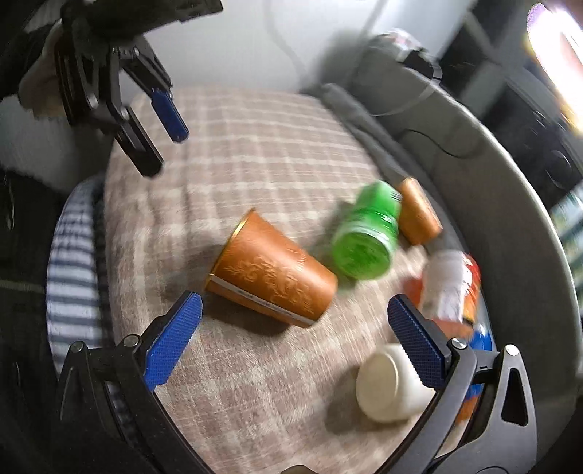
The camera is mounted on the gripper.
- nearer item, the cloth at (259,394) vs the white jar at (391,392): The white jar
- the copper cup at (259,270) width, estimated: 2.2 inches
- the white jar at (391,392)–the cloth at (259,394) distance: 4.0 inches
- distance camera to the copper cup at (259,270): 5.6 inches
